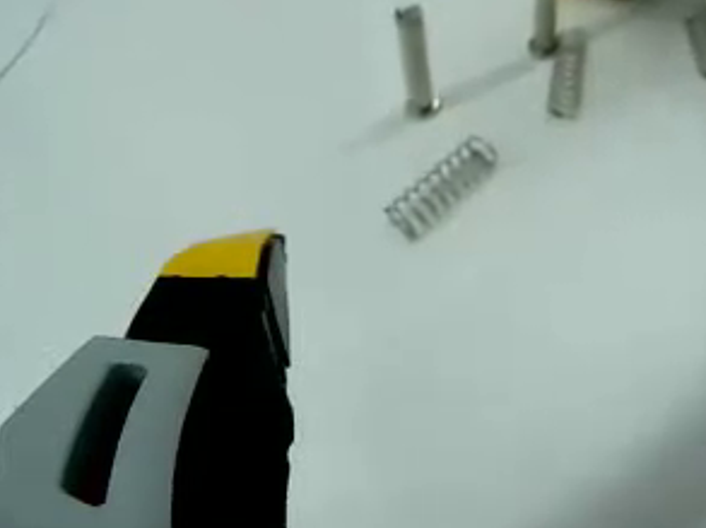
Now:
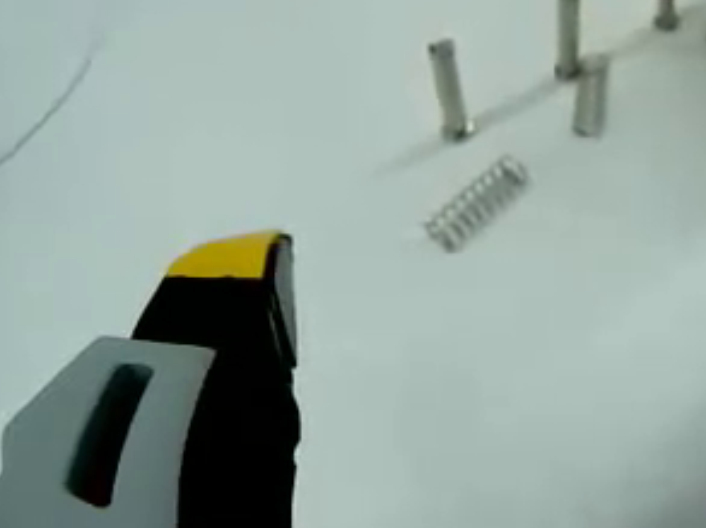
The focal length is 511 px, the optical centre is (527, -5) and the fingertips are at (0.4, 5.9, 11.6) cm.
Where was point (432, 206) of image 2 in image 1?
[394, 188]
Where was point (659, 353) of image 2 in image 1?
[636, 353]
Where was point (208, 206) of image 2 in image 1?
[166, 181]
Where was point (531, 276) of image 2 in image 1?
[501, 268]
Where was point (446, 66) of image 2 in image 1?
[414, 35]
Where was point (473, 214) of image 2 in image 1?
[438, 198]
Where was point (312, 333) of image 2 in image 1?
[302, 333]
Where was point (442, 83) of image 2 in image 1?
[408, 53]
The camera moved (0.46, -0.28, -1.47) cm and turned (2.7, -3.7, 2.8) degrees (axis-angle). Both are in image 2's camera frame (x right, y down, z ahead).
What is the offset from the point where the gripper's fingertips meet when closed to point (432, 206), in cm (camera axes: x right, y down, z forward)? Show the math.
Match in image 1: (394, 188)
Lens distortion: too large to triangulate
Depth by eye ≈ 22.0 cm
Right of the camera ≈ -4.4 cm
Down from the camera ≈ 9.7 cm
Offset = (right, down, depth) - fingertips = (-4.4, 9.7, 22.0) - (0.4, 5.9, 11.6) = (-4.8, 3.8, 10.4) cm
Would the fingertips close on that exact spot? no
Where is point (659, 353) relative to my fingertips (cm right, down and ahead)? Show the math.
Match in image 1: (636, 353)
Lens distortion: too large to triangulate
Depth by eye ≈ 15.5 cm
Right of the camera ≈ 5.0 cm
Down from the camera ≈ 13.6 cm
Offset = (right, down, depth) - fingertips = (5.0, 13.6, 15.5) - (0.4, 5.9, 11.6) = (4.6, 7.7, 3.9) cm
Would the fingertips close on that exact spot? no
